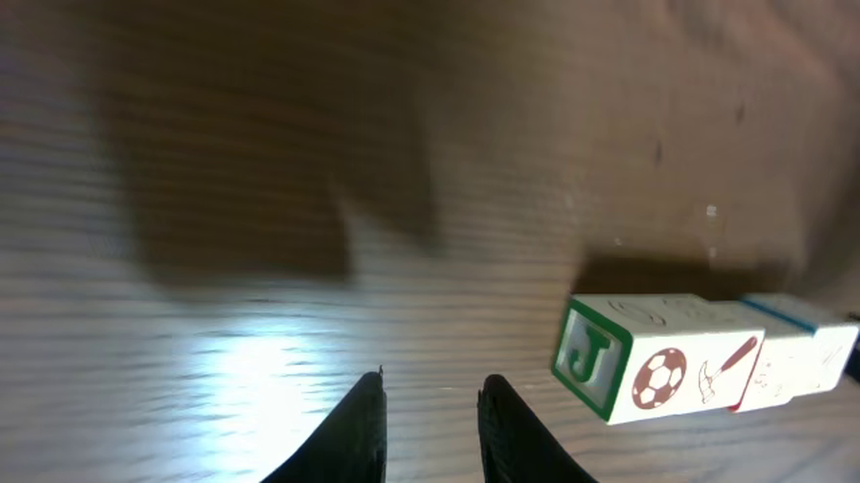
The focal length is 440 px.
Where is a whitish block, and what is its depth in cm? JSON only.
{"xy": [659, 350], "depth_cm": 12.5}
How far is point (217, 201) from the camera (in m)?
0.10
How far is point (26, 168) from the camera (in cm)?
8.4
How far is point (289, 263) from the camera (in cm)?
10.8
